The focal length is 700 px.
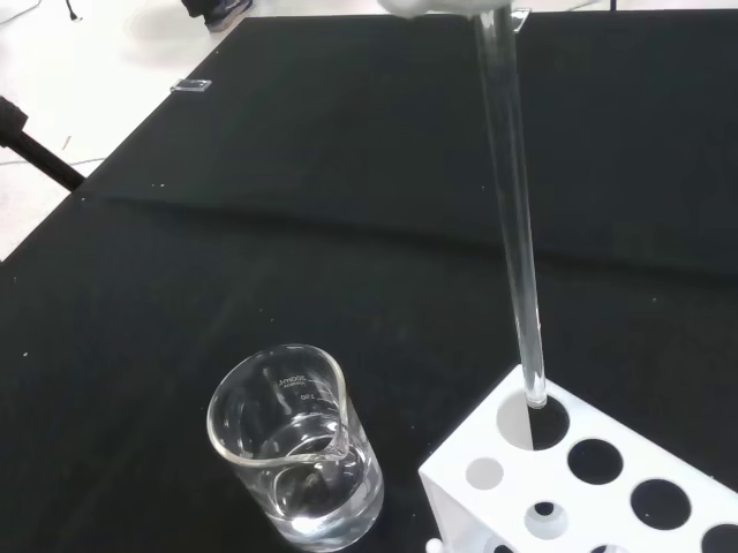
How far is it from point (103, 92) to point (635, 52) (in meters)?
2.197

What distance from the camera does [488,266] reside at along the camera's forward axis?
0.500m

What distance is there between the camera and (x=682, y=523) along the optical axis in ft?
0.881

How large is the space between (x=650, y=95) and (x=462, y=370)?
31.3 centimetres

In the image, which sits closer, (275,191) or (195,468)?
(195,468)

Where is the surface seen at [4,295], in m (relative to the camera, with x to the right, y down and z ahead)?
(-0.312, 0.015, 0.602)

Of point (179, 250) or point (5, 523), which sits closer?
point (5, 523)

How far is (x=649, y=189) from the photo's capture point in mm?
516

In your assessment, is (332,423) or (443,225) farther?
(443,225)

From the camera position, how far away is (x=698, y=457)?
372mm

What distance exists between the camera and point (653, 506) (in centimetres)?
28.1

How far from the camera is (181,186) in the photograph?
25.89 inches

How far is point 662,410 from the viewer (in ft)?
1.296

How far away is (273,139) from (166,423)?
31.4cm

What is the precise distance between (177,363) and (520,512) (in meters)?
0.299

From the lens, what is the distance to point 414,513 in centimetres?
38.5

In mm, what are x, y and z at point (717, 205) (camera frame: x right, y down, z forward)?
(238, -50, 491)

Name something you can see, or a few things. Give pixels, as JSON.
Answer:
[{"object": "clear glass rod", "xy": [510, 207]}]
